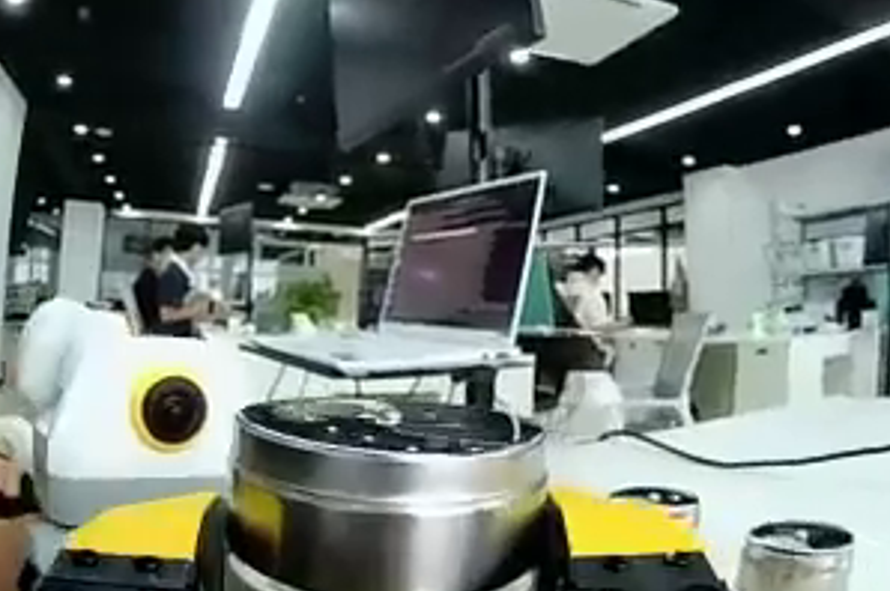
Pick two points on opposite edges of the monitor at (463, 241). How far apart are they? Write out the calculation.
Physical size ≈ 20.7 cm
Edges: (451, 325), (472, 189)
Apparent size = √((472 − 451)² + (325 − 189)²) = 138 px
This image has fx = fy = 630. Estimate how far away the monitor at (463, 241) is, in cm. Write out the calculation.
Distance from the camera = focal length × physical size / apparent size = 630 × 20.7 / 138 = 94.5 cm
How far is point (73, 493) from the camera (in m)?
0.16
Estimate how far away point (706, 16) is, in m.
3.73
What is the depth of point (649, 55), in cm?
434.3
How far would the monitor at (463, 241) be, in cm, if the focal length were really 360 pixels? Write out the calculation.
Distance from the camera = focal length × physical size / apparent size = 360 × 20.7 / 138 = 54.0 cm
